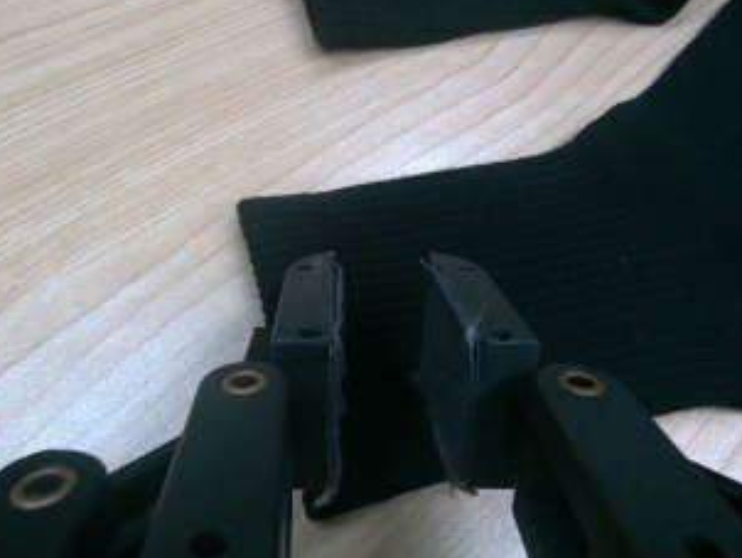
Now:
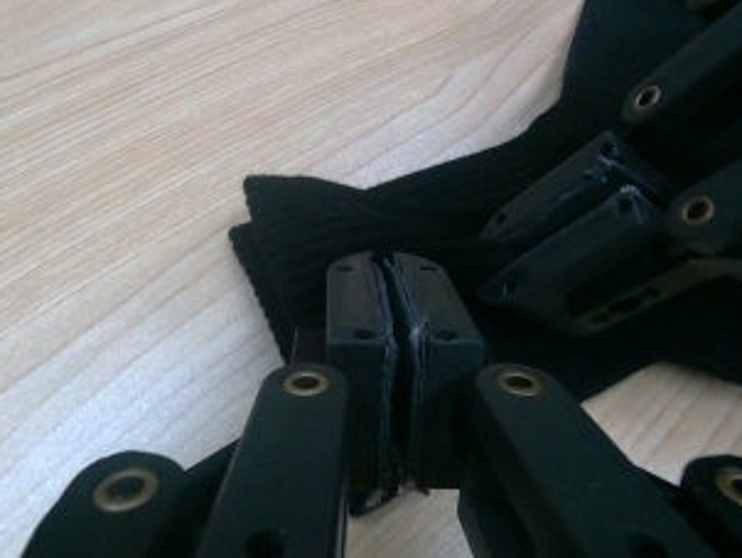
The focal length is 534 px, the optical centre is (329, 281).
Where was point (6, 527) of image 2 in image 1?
hidden
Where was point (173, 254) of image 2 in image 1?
[217, 209]
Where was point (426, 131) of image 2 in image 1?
[473, 96]
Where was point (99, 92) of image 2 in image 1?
[137, 43]
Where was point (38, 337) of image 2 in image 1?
[80, 288]
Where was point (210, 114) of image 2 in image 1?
[252, 70]
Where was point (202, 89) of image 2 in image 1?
[244, 45]
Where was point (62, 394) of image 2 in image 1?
[106, 345]
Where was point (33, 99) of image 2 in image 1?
[69, 48]
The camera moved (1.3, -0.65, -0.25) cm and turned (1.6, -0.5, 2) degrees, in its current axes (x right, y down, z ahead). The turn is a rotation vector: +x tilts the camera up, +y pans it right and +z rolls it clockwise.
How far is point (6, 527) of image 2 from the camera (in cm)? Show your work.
Same point in image 1: hidden, so can't triangulate
Estimated depth ~ 10.9 cm
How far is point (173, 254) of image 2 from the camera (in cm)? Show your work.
Same point in image 1: (217, 209)
Lens distortion: small
With the camera's turn undone = (217, 209) rotated by (-1.6, 0.5, -2) degrees = (220, 228)
Shift in x = 220 - 173 = 47 px
Pixels from centre = 220 - 329 = -109 px
Depth = (focal length * move right - pixels from centre * move ahead) / shift = (534 * 1.3 - (-109) * (-0.25)) / 47 = (694.2 - 27.25) / 47 = 666.95 / 47 = 14.2 cm
